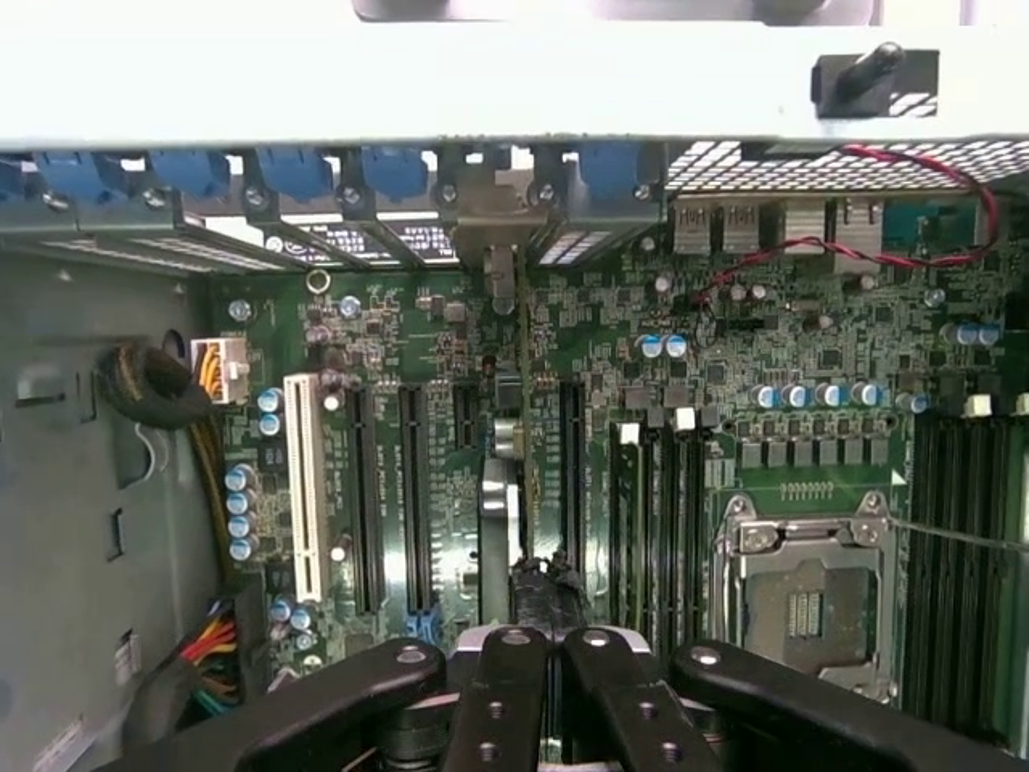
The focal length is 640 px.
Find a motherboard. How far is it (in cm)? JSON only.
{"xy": [737, 459], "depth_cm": 25.2}
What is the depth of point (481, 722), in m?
0.081
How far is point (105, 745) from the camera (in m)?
0.180
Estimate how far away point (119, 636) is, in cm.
19.0
